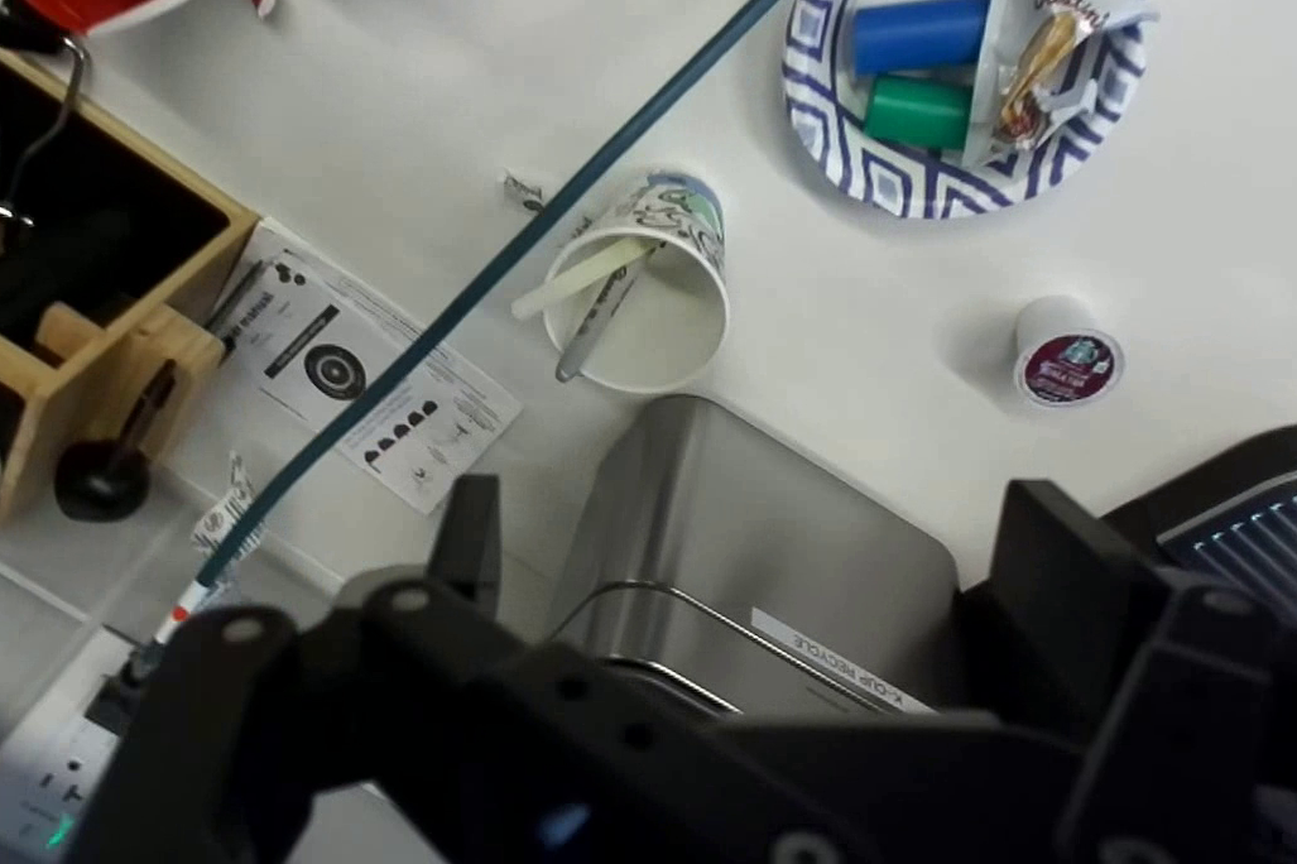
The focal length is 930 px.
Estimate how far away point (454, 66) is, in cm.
48.8
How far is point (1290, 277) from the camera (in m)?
0.457
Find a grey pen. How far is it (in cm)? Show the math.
Position in the image: (611, 297)
Opposite edges: (559, 380), (632, 263)
Apparent span = √((632 - 559)² + (380 - 263)²) = 138 px
Physical span ≈ 6.8 cm
Distance from the camera = focal length · physical span / apparent span = 930 · 6.8 / 138 = 45.8 cm
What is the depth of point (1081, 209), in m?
0.460
